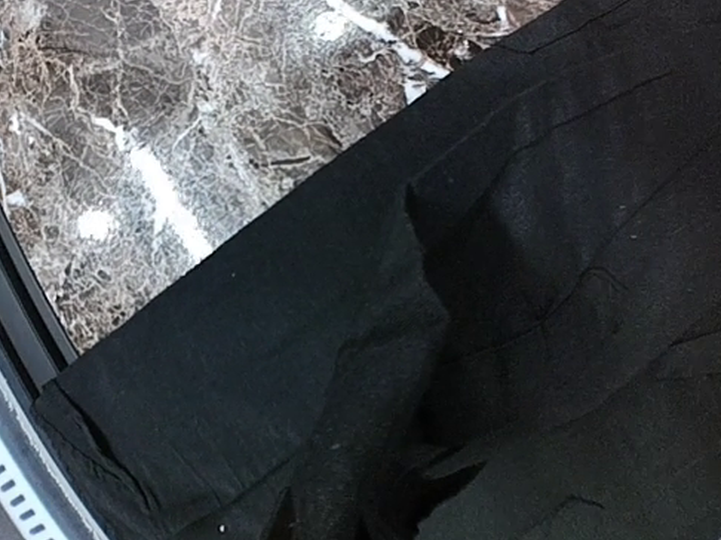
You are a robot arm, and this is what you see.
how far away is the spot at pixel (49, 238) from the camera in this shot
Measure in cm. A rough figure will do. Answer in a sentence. Along the camera's viewing axis, the spot at pixel (49, 238) is 22 cm out.
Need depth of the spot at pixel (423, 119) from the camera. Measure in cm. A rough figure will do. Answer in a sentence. In this image, the depth of the spot at pixel (423, 119) is roughly 20 cm.
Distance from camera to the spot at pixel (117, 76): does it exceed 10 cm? Yep
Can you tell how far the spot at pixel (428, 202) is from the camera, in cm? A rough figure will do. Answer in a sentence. The spot at pixel (428, 202) is at a depth of 20 cm.
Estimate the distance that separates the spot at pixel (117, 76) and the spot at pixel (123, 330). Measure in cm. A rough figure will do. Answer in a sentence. Taking depth into account, the spot at pixel (117, 76) and the spot at pixel (123, 330) are 12 cm apart.
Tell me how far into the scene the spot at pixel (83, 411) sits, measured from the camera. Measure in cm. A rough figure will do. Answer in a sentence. The z-distance from the camera to the spot at pixel (83, 411) is 22 cm.
